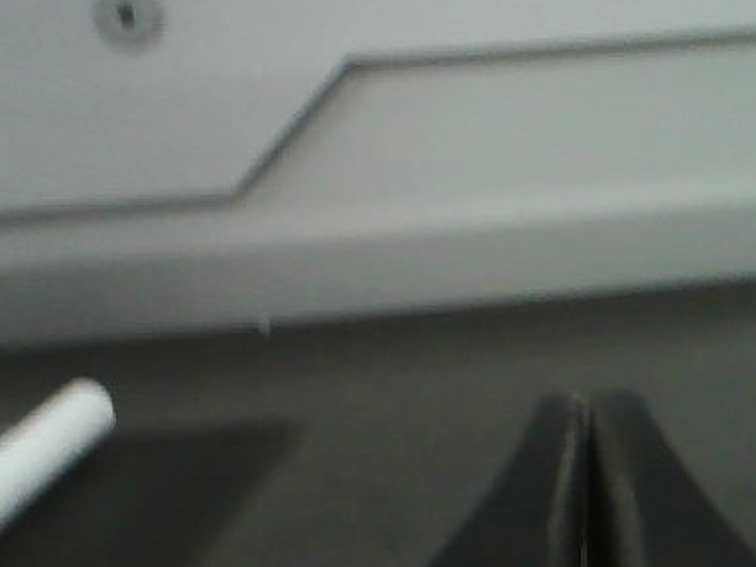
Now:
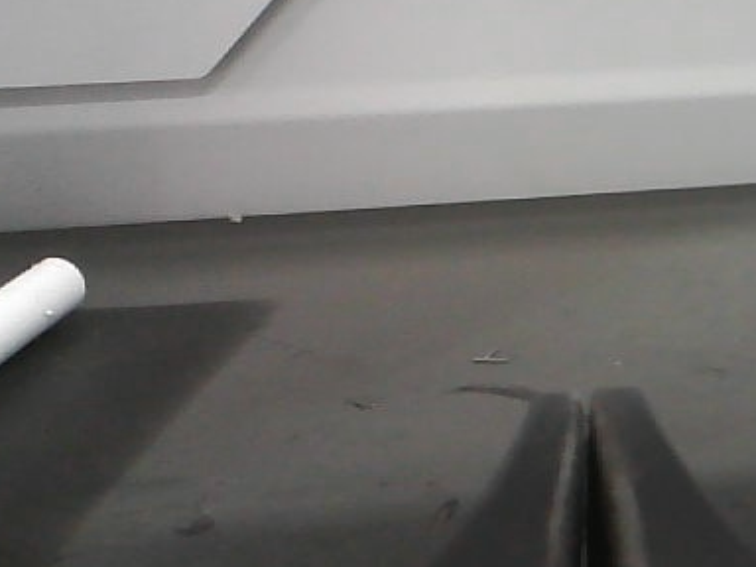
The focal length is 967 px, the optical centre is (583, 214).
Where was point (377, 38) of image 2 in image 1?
[404, 147]
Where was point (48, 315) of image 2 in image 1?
[76, 450]
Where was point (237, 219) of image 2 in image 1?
[266, 329]
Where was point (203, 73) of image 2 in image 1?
[232, 190]
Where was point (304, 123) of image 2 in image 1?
[332, 233]
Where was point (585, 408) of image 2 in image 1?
on the gripper
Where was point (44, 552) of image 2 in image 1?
out of view
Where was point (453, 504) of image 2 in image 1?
out of view
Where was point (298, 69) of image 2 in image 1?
[326, 181]
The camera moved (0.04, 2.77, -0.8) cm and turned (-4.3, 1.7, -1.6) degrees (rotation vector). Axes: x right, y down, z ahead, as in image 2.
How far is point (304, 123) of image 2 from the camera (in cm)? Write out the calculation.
In image 1: (332, 233)
Lens distortion: small
Corrected for the turn = (332, 233) rotated by (4.3, -1.7, 1.6) degrees = (301, 153)
Parallax in y = 153 − 123 = 30 px
Pixels from centre = 153 − 214 = -61 px
Depth = (focal length × move down − pixels from centre × move ahead) ÷ parallax = (967 × 2.77 − (-61) × (-0.8)) ÷ 30 = (2678.59 − 48.8) ÷ 30 = 2629.79 ÷ 30 = 87.7 cm
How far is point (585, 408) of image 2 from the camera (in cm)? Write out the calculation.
In image 1: it moves with the camera, so can't triangulate
Estimated depth ≈ 10.9 cm
